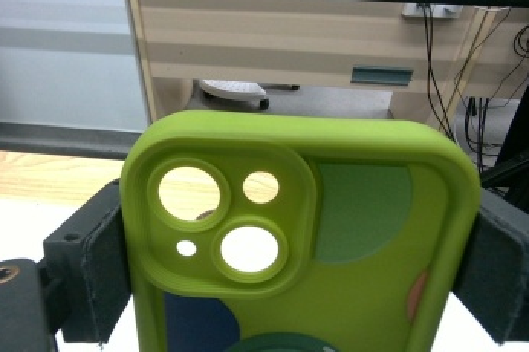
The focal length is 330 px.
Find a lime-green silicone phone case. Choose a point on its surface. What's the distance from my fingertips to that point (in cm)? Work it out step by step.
Where the fingertips would meet: pixel (282, 193), depth ≈ 11.2 cm
Lime-green silicone phone case: pixel (367, 215), depth ≈ 7.5 cm
Ahead = object depth - fingertip depth = 7.5 - 11.2 = -3.7 cm
Right of the fingertips ≈ 1.7 cm
Down from the fingertips ≈ 0.2 cm
Total distance = sqrt(ahead^2 + right^2 + down^2) = sqrt((-3.7)^2 + 1.7^2 + 0.2^2) = 4.1 cm
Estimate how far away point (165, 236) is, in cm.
7.8
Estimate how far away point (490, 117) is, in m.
1.367
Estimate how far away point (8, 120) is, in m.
1.476
